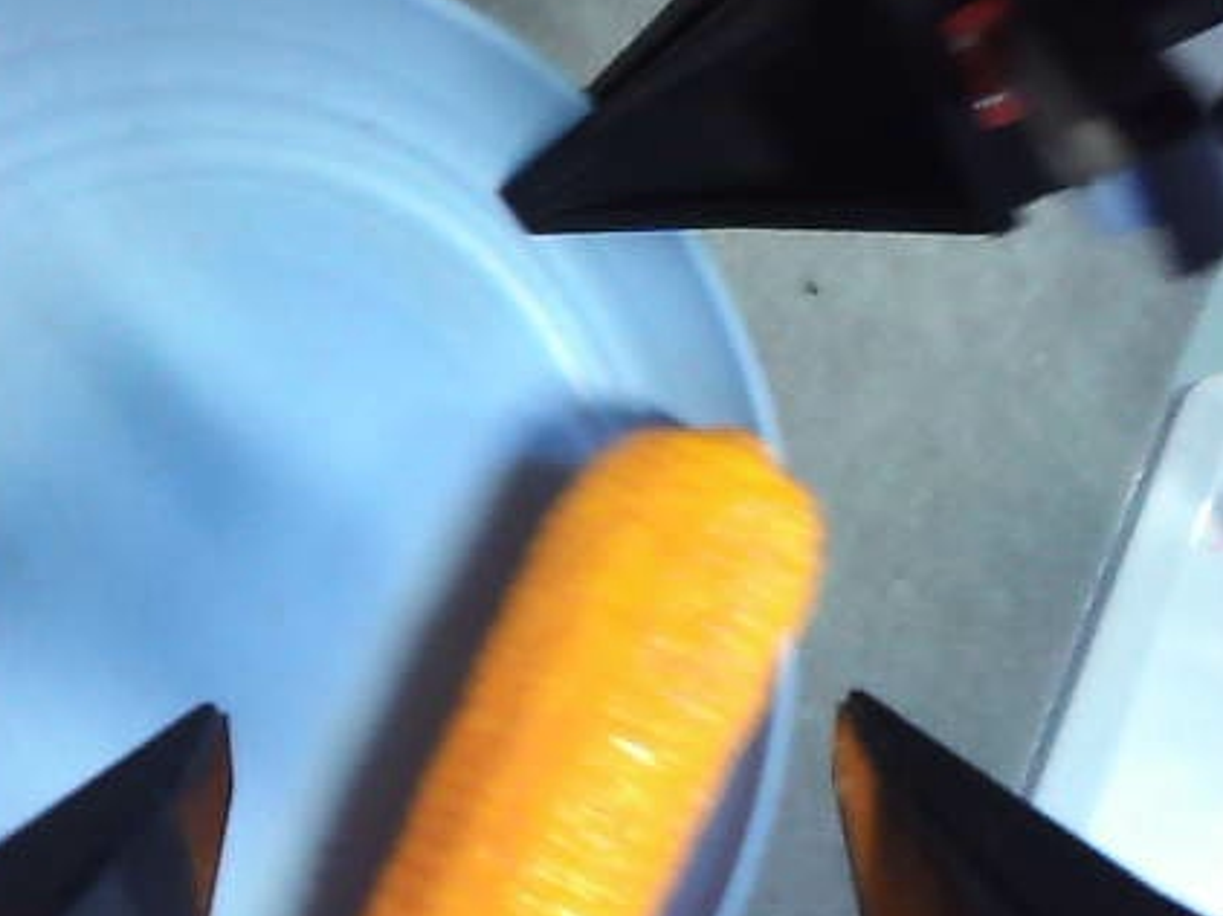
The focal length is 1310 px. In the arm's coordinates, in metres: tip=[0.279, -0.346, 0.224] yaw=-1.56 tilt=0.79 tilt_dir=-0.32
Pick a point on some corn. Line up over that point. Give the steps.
Corn: pixel (662, 598)
Going straight down, the gripper lands at: (267, 863)
Offset right in the picture ≈ 0.053 m
Offset up in the picture ≈ 0.039 m
Picture right, in the arm's axes = (cos(yaw), sin(yaw)) = (cos(-1.56), sin(-1.56)) = (0.011, -1.000)
Picture up, in the arm's axes = (-sin(yaw), cos(yaw)) = (1.000, 0.011)
Move = offset right · picture right + offset up · picture up = 0.053 · (0.011, -1.000) + 0.039 · (1.000, 0.011) = (0.040, -0.053) m
Target = tip + move = (0.279, -0.346) + (0.040, -0.053) = (0.319, -0.399) m
Length of the move = √(0.040² + (-0.053)²) = 0.066 m
Lined up to begin with (within 0.02 m)? 0.066 ≥ 0.02, so no
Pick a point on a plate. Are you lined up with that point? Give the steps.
Plate: pixel (94, 360)
Going straight down, the gripper lands at: (267, 863)
Offset right in the picture ≈ -0.048 m
Offset up in the picture ≈ 0.080 m
Picture right, in the arm's axes = (cos(yaw), sin(yaw)) = (cos(-1.56), sin(-1.56)) = (0.011, -1.000)
Picture up, in the arm's axes = (-sin(yaw), cos(yaw)) = (1.000, 0.011)
Move = offset right · picture right + offset up · picture up = -0.048 · (0.011, -1.000) + 0.080 · (1.000, 0.011) = (0.079, 0.049) m
Target = tip + move = (0.279, -0.346) + (0.079, 0.049) = (0.358, -0.297) m
Length of the move = √(0.079² + 0.049²) = 0.093 m
Lined up (within 0.02 m)? 0.093 ≥ 0.02, so no
